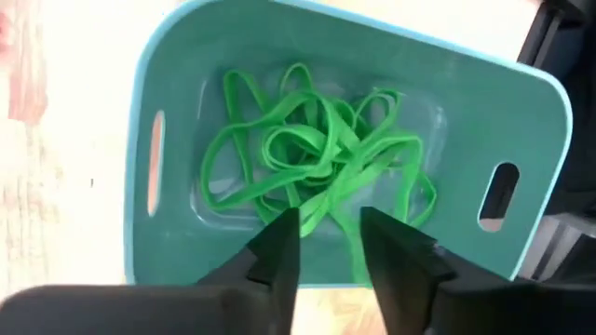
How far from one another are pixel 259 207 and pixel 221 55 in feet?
0.230

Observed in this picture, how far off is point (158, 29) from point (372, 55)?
78 millimetres

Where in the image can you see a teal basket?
(177, 75)

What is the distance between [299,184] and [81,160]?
95mm

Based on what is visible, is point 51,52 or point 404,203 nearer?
point 51,52

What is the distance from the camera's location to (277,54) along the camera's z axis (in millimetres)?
127

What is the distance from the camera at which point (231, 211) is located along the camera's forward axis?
14.8cm

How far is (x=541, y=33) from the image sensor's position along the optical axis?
172 millimetres

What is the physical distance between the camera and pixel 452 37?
0.158 metres

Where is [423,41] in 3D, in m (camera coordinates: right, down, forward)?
(0.036, -0.038, 0.088)

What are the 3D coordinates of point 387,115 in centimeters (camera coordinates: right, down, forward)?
(4.3, -2.7, 14.7)

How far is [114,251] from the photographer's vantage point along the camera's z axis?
14.2 cm

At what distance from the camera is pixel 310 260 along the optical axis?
14.4cm

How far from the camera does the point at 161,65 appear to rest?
0.081m

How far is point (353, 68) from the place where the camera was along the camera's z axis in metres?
0.137

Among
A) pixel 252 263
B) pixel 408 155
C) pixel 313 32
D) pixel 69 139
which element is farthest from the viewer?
pixel 408 155

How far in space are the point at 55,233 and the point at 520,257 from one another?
0.668 ft

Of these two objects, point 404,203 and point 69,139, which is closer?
point 69,139
